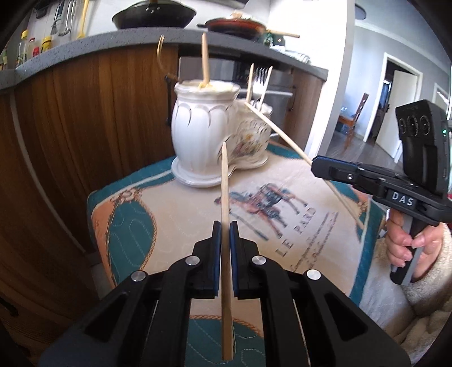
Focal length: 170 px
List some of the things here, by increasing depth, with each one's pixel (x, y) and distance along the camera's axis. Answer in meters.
1. white ceramic utensil holder: [203, 119], 0.192 m
2. silver fork: [259, 79], 0.290 m
3. wooden chair: [351, 122], 1.806 m

